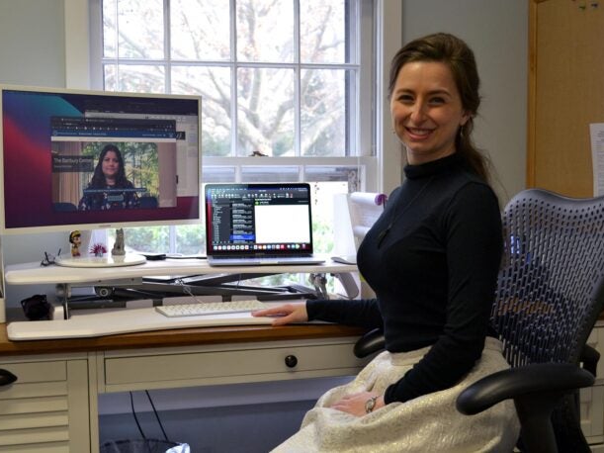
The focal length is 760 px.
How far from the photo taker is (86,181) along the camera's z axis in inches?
84.0

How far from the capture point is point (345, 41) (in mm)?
2714

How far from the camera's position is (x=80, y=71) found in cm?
236

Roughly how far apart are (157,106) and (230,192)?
1.11ft

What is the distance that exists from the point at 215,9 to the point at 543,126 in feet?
4.04

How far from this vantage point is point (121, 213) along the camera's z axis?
7.20 feet

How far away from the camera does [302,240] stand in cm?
235

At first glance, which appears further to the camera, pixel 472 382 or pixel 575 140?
pixel 575 140

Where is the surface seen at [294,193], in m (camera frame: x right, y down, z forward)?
(-0.02, -0.10, 2.36)

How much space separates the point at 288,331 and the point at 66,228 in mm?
694

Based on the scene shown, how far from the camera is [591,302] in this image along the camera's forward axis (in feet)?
4.68

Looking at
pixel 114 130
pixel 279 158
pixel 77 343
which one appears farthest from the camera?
pixel 279 158

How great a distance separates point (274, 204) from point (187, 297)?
0.40 meters

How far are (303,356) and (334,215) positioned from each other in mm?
671

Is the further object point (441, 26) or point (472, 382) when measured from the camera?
point (441, 26)

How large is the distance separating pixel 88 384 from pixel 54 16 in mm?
1193

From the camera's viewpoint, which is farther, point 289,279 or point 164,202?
point 289,279

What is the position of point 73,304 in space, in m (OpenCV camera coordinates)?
(-0.63, 0.22, 2.09)

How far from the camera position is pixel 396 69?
165 cm

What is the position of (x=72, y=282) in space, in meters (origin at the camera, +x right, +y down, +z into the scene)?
(-0.62, 0.15, 2.03)

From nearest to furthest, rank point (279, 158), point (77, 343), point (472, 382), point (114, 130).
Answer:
point (472, 382) → point (77, 343) → point (114, 130) → point (279, 158)

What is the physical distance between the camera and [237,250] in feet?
7.57

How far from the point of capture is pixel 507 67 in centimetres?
280
